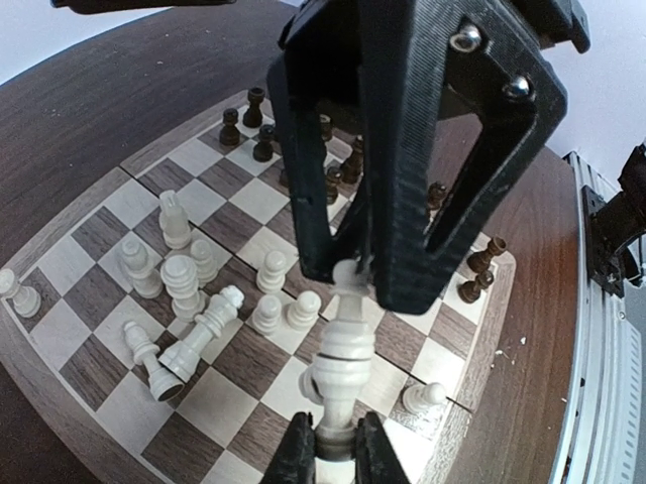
- What's the camera depth reading for point 514,333? Measure in meters.
- That's 0.250 m.
- So how far is point 614,130 from point 514,333? Measure in meters.
- I'd say 0.496 m.
- Need to know the nearer one: point 520,51 or point 196,17.
- Going with point 520,51.
- Please tell me the depth of point 188,175 as seen from the camera. Measure in meters.
- Close to 0.215 m.
- Report the point-to-point distance between point 520,51 and point 196,17. Measure in meters.
- roughly 0.536 m
- How far off is point 614,130 from whoever took this picture? Measure in meters.
- 0.441 m from the camera.
- farther from camera: point 386,274 than point 517,470? (Y/N)
- N
- How far off is point 386,274 from point 188,175? Measure in meters.
- Around 0.190 m, point to point.
